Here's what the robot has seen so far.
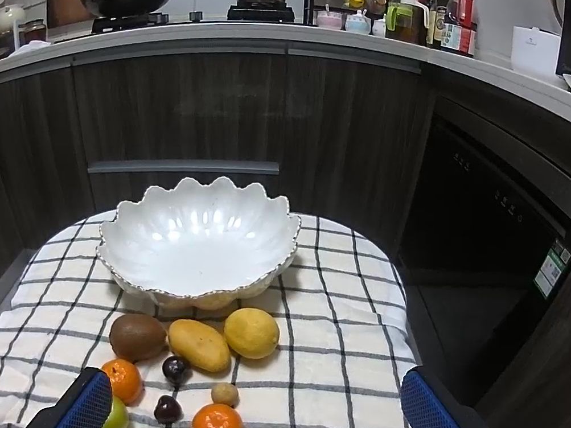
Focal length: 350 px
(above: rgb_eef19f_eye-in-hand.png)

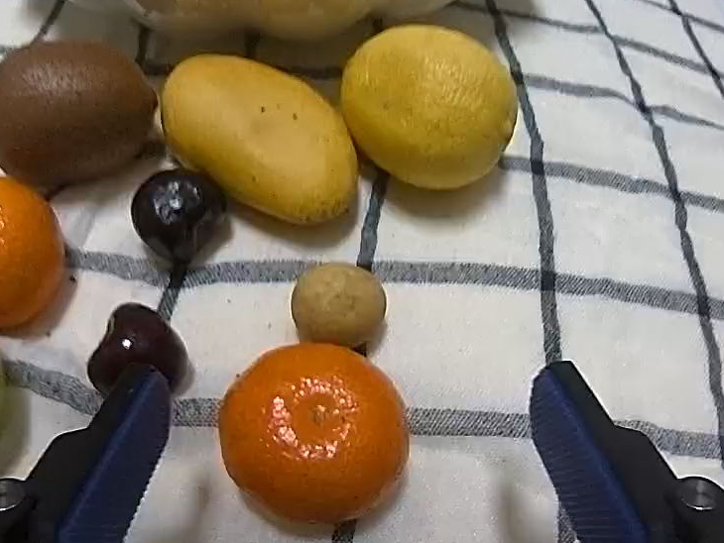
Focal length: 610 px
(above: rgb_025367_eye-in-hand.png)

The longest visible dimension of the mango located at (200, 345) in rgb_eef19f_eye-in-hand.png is 0.073 meters.
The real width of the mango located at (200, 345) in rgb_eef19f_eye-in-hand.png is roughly 0.050 meters.
